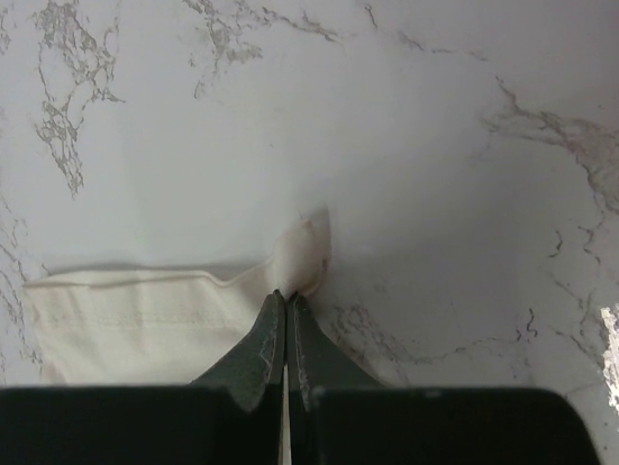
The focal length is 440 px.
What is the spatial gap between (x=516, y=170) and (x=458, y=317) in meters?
0.044

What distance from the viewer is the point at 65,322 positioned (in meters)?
0.217

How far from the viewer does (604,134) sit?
111 millimetres

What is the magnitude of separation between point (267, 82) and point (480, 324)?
106mm

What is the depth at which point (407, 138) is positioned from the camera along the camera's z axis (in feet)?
0.440

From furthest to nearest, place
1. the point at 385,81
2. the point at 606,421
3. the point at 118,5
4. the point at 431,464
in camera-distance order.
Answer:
the point at 118,5 → the point at 385,81 → the point at 606,421 → the point at 431,464

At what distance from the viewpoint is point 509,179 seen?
0.400 feet

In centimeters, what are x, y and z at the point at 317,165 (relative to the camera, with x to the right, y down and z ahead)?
(0.3, -2.2, 14.8)

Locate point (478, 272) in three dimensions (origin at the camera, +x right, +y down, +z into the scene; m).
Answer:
(0.048, 0.011, 0.126)

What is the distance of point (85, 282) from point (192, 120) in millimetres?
98

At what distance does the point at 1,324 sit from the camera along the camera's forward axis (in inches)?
9.78

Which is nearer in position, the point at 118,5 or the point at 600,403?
the point at 600,403

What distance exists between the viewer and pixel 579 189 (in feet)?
0.375

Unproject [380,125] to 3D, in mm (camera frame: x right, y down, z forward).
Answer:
(22, -33, 138)

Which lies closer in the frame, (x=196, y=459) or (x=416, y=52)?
(x=196, y=459)

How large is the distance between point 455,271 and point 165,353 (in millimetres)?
127

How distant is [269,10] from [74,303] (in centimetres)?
16.3

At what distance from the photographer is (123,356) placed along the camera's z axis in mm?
200

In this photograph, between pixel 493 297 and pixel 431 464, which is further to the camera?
pixel 493 297

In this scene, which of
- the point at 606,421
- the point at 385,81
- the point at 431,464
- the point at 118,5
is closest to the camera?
the point at 431,464

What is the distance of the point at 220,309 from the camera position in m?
0.171

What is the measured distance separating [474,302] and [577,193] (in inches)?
1.54

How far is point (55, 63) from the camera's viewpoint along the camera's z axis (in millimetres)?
211
